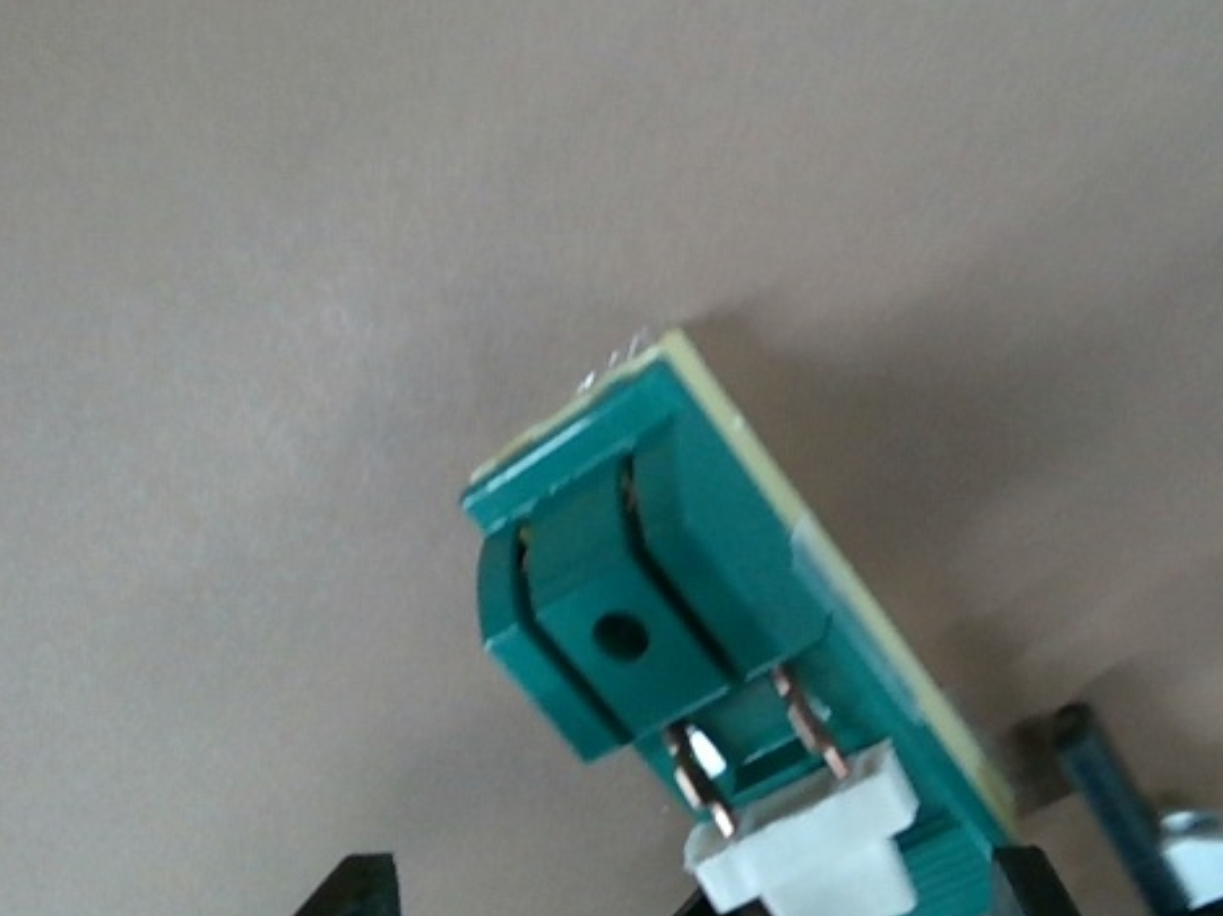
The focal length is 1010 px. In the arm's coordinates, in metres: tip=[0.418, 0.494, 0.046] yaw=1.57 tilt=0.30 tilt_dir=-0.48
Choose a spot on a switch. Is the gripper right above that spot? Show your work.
Switch: at (706, 602)
Spot straight below the gripper: (701, 853)
Error right in the picture ~ 0.003 m
Error up in the picture ~ 0.049 m
Picture right, in the arm's axes = (cos(yaw), sin(yaw)) = (cos(1.57), sin(1.57)) = (0.001, 1.000)
Picture up, in the arm's axes = (-sin(yaw), cos(yaw)) = (-1.000, 0.001)
Move = error right * picture right + error up * picture up = 0.003 * (0.001, 1.000) + 0.049 * (-1.000, 0.001) = (-0.049, 0.003) m
Goal = tip + move = (0.418, 0.494) + (-0.049, 0.003) = (0.369, 0.497) m
Length of the move = sqrt((-0.049)**2 + 0.003**2) = 0.049 m
Lined up (within 0.02 m)? 0.049 >= 0.02, so no
